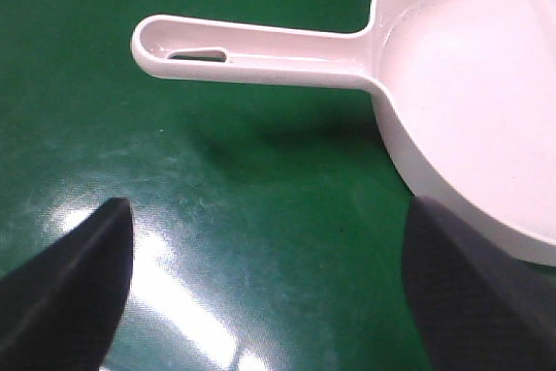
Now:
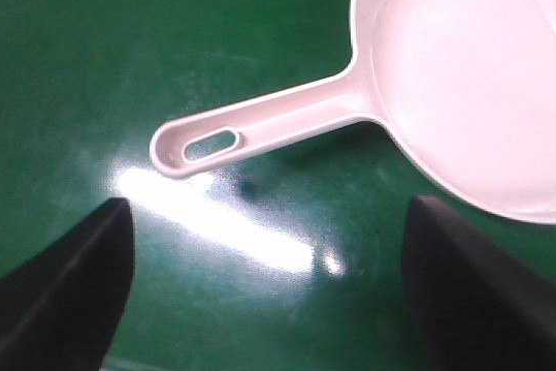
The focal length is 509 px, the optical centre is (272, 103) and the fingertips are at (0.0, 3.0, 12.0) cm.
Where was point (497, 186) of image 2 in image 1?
[493, 203]
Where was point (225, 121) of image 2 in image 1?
[219, 42]
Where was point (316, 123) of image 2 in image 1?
[314, 68]
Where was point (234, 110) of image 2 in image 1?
[231, 29]
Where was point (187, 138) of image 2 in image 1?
[174, 46]
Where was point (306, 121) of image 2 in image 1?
[304, 65]
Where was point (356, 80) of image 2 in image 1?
[364, 49]
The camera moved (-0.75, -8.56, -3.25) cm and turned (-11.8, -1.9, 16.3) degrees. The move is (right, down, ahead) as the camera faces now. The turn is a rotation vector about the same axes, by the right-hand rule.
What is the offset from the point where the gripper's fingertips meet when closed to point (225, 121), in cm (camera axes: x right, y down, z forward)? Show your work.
Match in image 1: (219, 42)
Lens distortion: small
Corrected for the turn = (219, 42) rotated by (11.8, 1.9, -16.3) degrees = (203, -51)
Parallax in y = -51 − 121 = -172 px
Pixels from centre = -51 − 103 = -154 px
Depth = (focal length × move down − pixels from centre × move ahead) / parallax = (509 × (-8.56) − (-154) × (-3.25)) / (-172) = (-4357.04 − 500.5) / (-172) = -4857.54 / (-172) = 28.2 cm
Right of the camera = (x − centre x) × depth / focal length = (225 − 272) × 28.2 / 509 = -2.6 cm
Down from the camera = (y − centre y) × depth / focal length = (121 − 103) × 28.2 / 509 = 1.0 cm
From the fingertips = (right, down, depth) − fingertips = (-2.6, 1.0, 28.2) − (0.0, 3.0, 12.0) = (-2.6, -2.0, 16.2) cm
Between the fingers? no
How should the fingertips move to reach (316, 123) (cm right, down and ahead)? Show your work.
Match in image 1: (314, 68)
Lens distortion: small
Corrected for the turn = (314, 68) rotated by (11.8, 1.9, -16.3) degrees = (306, -53)
Parallax in y = -53 − 123 = -176 px
Pixels from centre = -53 − 103 = -156 px
Depth = (focal length × move down − pixels from centre × move ahead) / parallax = (509 × (-8.56) − (-156) × (-3.25)) / (-176) = (-4357.04 − 507) / (-176) = -4864.04 / (-176) = 27.6 cm
Right of the camera = (x − centre x) × depth / focal length = (316 − 272) × 27.6 / 509 = 2.4 cm
Down from the camera = (y − centre y) × depth / focal length = (123 − 103) × 27.6 / 509 = 1.1 cm
From the fingertips = (right, down, depth) − fingertips = (2.4, 1.1, 27.6) − (0.0, 3.0, 12.0) = (2.4, -1.9, 15.6) cm
Between the fingers? no
